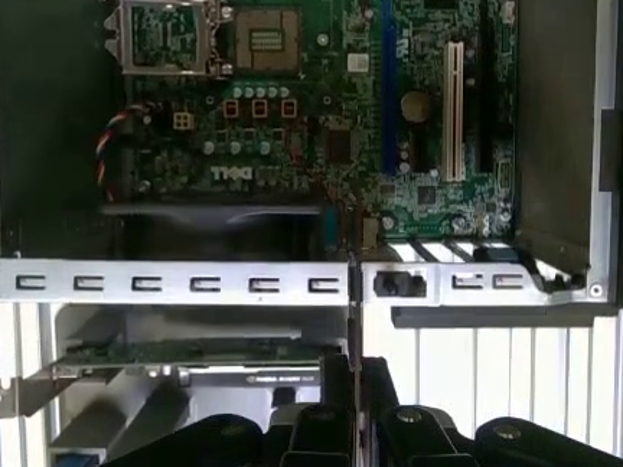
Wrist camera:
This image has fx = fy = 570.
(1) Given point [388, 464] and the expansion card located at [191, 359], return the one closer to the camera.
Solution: Point [388, 464] is nearer the lens.
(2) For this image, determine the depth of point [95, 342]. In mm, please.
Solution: It's 354 mm away.
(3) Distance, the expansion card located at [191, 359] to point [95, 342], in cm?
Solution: 7.4 cm or so.
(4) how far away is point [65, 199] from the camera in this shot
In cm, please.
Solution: I'd estimate 28.4 cm.
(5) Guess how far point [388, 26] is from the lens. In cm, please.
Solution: I'd estimate 34.9 cm.
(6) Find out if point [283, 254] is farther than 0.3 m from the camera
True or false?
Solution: False
